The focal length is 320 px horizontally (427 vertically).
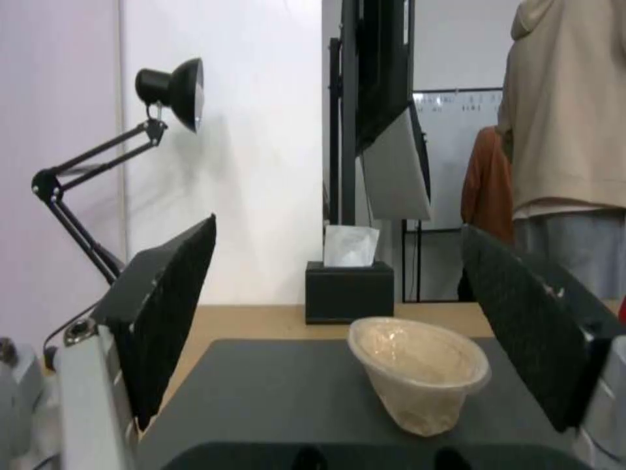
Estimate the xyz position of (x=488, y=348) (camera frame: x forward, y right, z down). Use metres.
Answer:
(0.592, 0.330, 0.160)

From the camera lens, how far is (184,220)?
2.872ft

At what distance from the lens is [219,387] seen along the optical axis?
47.4cm

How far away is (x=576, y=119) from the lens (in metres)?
1.029

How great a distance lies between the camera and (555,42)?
107.8cm

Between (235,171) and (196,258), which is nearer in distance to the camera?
(196,258)

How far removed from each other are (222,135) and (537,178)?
42.30 inches

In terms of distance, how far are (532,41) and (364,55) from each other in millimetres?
693

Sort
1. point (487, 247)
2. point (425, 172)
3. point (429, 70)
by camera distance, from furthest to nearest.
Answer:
point (429, 70) > point (425, 172) > point (487, 247)

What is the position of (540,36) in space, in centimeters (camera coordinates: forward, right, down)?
(114.2, 82.7, -53.9)

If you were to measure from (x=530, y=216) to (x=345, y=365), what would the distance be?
1017 mm

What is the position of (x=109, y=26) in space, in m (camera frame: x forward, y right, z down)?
(0.809, -0.525, -0.403)

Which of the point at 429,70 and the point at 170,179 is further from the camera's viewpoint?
the point at 429,70

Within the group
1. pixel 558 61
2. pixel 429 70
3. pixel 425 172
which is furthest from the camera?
pixel 429 70

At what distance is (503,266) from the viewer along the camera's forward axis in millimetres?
101

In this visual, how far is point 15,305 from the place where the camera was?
821 mm

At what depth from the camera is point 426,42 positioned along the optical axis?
3040 mm

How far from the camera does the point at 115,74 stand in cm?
81.7

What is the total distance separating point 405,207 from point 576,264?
3.337ft

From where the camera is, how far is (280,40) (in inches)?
33.35

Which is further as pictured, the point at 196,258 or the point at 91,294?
the point at 91,294

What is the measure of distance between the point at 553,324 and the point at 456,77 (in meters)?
3.436

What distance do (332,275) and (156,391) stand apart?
2.088 feet
